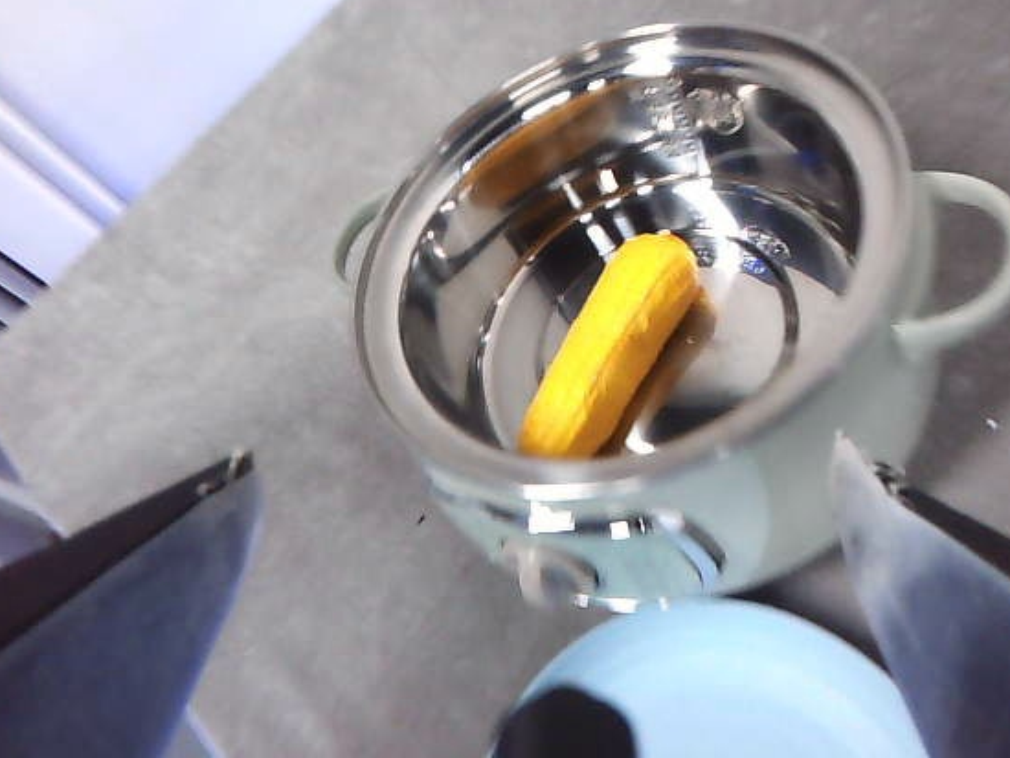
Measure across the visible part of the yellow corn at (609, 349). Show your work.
Physical span ≈ 4.1 cm
Endpoints: (572, 327), (647, 373)
Span in the image = sqrt((647 - 572)^2 + (373 - 327)^2) = 88 px
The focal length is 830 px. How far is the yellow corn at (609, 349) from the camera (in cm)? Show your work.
Depth = focal length * physical span / span in the image = 830 * 4.1 / 88 = 38.7 cm
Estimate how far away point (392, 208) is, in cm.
39.4
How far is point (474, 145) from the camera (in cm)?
40.8
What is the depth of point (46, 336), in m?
0.69
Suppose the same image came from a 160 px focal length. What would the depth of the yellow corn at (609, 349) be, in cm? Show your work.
Depth = focal length * physical span / span in the image = 160 * 4.1 / 88 = 7.5 cm
